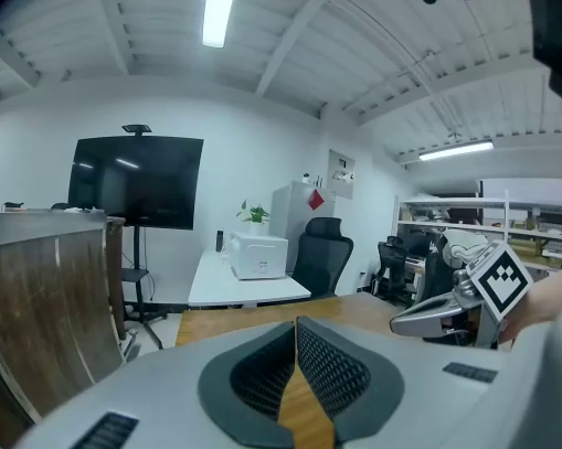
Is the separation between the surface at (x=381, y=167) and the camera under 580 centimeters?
Yep.
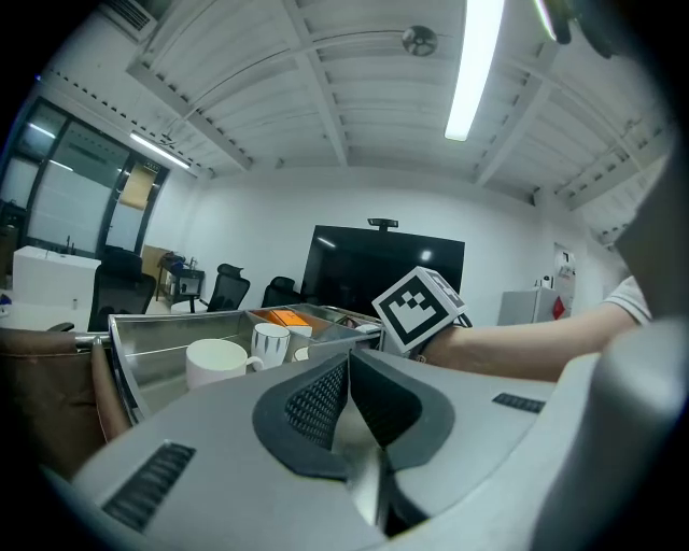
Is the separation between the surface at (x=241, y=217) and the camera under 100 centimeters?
Nope.
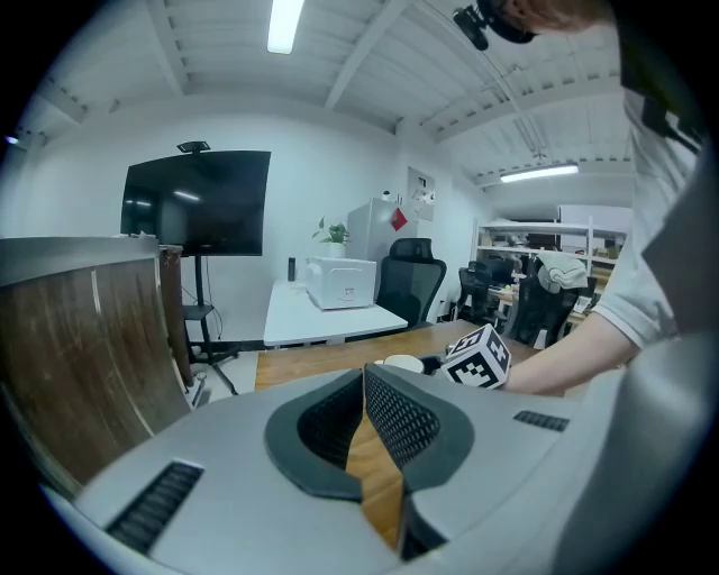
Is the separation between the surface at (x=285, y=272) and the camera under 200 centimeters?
Yep.
